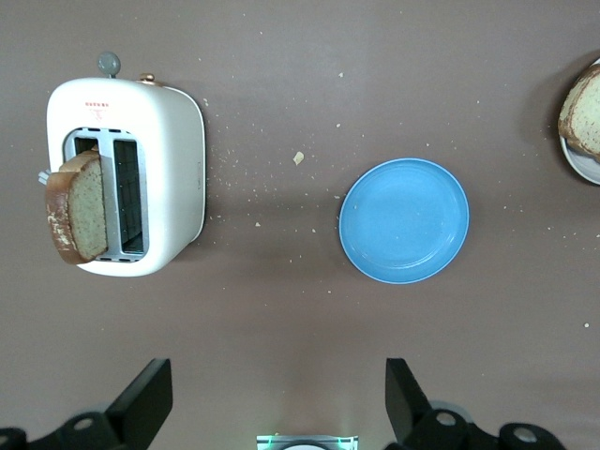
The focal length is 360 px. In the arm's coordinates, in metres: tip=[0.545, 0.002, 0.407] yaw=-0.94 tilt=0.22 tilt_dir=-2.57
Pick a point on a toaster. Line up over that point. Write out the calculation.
Toaster: pixel (169, 169)
Where the gripper would land: (299, 188)
Offset right in the picture ~ -0.141 m
Offset up in the picture ~ 0.055 m
Picture right, in the arm's axes = (cos(yaw), sin(yaw)) = (cos(-0.94), sin(-0.94)) = (0.590, -0.808)
Picture up, in the arm's axes = (-sin(yaw), cos(yaw)) = (0.808, 0.590)
Move = offset right * picture right + offset up * picture up = -0.141 * (0.590, -0.808) + 0.055 * (0.808, 0.590) = (-0.039, 0.146) m
Target = tip + move = (0.545, 0.002) + (-0.039, 0.146) = (0.506, 0.148) m
Distance to move = sqrt((-0.039)**2 + 0.146**2) = 0.151 m
Lined up before the move (within 0.02 m)? 0.151 >= 0.02, so no
